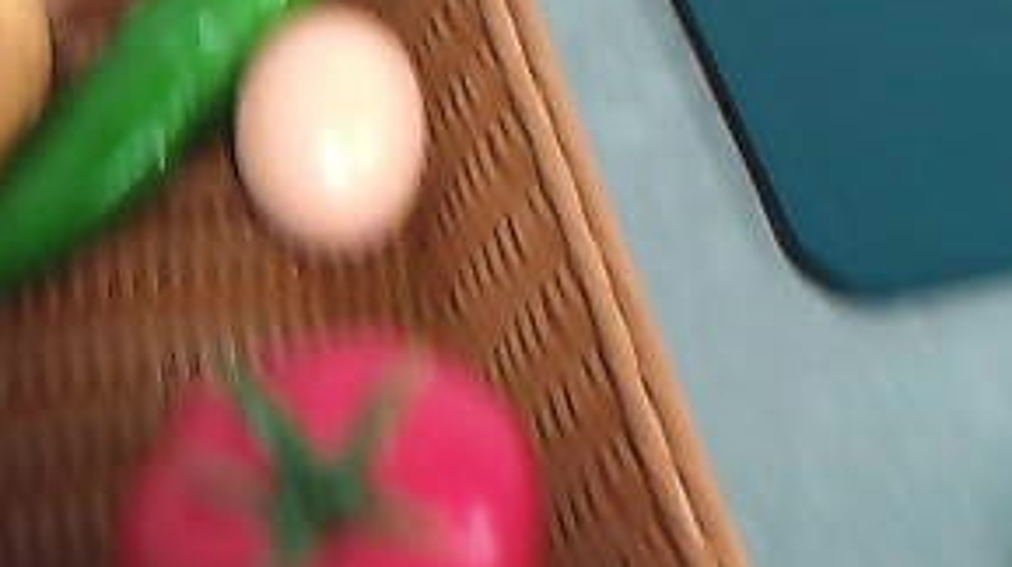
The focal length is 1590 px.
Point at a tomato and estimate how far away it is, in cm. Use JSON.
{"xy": [334, 523], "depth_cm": 28.1}
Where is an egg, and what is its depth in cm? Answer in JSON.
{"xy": [334, 131], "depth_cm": 35.9}
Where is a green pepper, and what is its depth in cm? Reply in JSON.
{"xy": [124, 124], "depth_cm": 36.1}
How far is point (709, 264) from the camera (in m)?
0.428
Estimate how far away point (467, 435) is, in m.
0.296
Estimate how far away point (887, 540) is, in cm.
40.0
